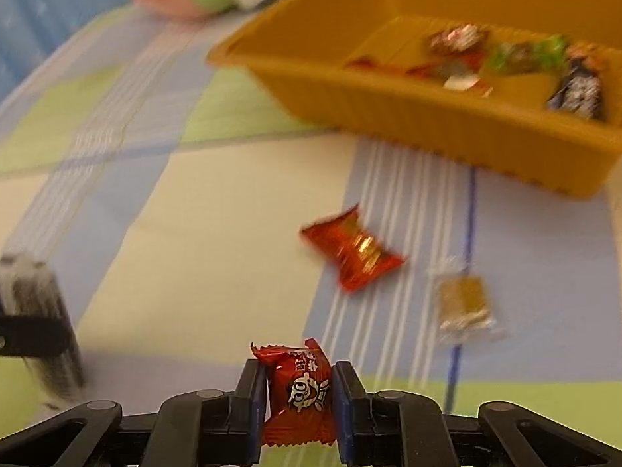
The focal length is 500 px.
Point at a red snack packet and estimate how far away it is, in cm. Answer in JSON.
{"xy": [300, 374], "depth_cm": 13.7}
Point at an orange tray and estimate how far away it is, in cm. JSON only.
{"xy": [378, 6], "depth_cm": 38.9}
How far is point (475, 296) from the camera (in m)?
0.204
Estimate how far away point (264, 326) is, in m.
0.244
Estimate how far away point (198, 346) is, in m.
0.247
